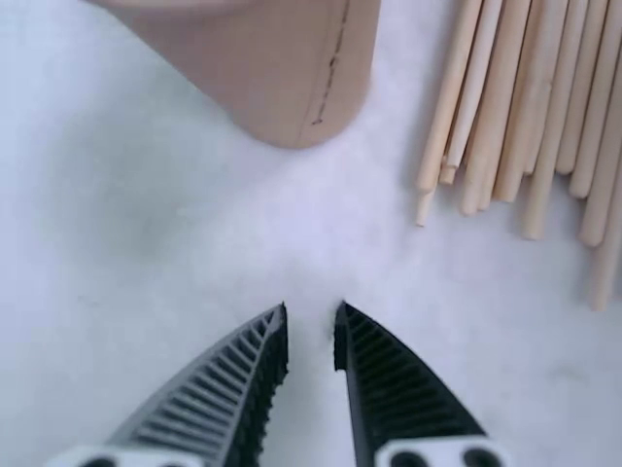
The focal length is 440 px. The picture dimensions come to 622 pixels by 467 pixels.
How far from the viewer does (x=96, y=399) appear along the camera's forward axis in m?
0.157

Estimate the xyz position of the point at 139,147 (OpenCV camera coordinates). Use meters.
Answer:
(-0.067, -0.033, 0.170)

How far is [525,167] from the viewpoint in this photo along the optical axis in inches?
5.37

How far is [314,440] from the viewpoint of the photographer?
142 mm

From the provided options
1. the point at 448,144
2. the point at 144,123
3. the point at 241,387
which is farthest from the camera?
the point at 144,123

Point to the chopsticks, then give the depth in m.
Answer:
(526, 118), 0.137 m

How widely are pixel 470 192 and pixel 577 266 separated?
4.0 cm

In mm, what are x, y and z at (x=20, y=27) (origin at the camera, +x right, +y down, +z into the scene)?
(-127, -90, 190)

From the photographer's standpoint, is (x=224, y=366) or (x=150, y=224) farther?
(x=150, y=224)

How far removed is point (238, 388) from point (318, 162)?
86 millimetres

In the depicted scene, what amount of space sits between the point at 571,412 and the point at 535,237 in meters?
0.052

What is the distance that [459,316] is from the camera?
14.0 cm

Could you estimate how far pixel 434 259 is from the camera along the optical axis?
0.473ft

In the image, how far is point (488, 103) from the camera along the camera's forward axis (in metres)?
0.139

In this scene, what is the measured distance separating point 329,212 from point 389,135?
0.034 m

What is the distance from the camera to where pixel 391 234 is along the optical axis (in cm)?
14.8

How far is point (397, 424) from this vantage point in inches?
3.44

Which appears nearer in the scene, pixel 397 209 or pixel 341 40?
pixel 341 40
